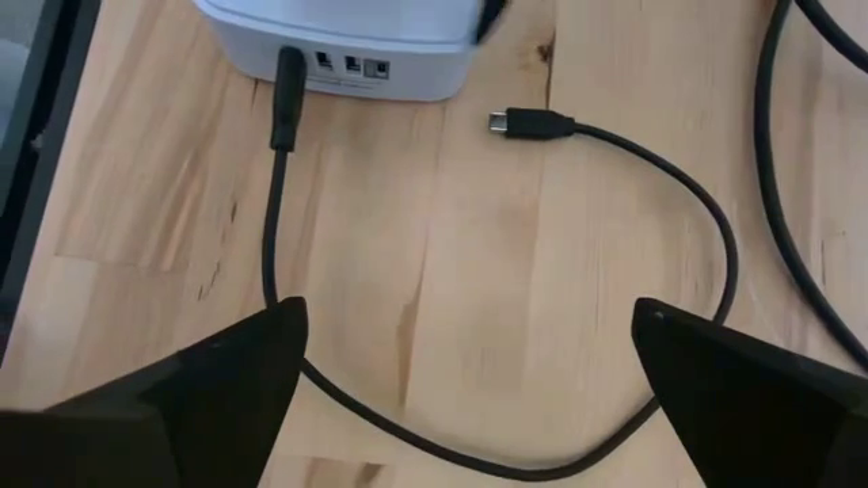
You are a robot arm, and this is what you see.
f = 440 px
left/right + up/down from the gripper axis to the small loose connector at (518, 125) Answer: Right: 1.0in, up: 1.5in.
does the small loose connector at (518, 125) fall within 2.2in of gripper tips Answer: No.
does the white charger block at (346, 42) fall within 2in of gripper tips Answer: No.
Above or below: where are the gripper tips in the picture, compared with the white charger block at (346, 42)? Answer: Below.
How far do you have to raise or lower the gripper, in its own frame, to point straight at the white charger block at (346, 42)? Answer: Up: 2.6in.
